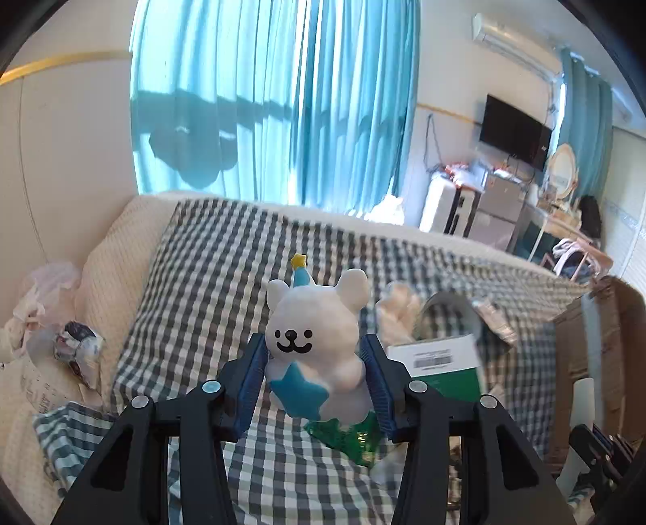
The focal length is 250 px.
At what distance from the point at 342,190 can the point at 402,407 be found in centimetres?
216.8

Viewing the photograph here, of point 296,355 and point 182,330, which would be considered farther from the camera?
point 182,330

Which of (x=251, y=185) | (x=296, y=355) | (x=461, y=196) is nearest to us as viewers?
(x=296, y=355)

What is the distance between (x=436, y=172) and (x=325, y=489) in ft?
6.573

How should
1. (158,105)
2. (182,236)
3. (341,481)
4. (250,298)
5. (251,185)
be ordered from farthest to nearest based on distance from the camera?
(251,185) > (158,105) > (182,236) > (250,298) > (341,481)

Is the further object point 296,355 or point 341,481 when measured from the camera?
point 341,481

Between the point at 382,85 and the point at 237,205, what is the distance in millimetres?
1858

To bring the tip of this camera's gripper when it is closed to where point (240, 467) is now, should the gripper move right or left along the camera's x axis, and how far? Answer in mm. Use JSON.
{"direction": "left", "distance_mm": 61}

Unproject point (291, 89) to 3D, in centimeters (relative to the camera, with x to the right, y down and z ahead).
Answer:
(-16.0, -143.7, 151.0)

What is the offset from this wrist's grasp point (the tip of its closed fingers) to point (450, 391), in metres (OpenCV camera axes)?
(0.121, 0.065, 0.046)

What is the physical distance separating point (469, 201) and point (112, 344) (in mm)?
1862

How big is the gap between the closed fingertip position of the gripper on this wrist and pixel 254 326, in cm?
16.5

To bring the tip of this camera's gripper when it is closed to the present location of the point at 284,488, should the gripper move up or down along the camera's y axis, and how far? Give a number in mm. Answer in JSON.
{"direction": "down", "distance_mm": 139}

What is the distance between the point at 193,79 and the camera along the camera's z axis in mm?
597

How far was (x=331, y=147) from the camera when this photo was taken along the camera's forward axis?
1.879m

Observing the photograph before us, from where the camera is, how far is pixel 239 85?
84.4cm

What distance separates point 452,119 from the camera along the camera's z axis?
1.418m

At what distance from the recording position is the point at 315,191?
214.7 centimetres

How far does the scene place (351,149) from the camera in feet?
6.040

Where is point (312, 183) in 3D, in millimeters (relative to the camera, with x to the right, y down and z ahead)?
(-3, -832, 2103)

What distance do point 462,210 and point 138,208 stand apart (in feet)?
5.773

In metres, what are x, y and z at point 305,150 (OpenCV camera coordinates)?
(-0.057, -1.060, 1.900)

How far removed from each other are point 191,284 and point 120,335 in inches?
5.42

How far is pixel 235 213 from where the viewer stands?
1.253 feet

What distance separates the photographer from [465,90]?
123.6 centimetres

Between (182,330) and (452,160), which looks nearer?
(182,330)

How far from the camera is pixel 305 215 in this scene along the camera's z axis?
1.463 ft
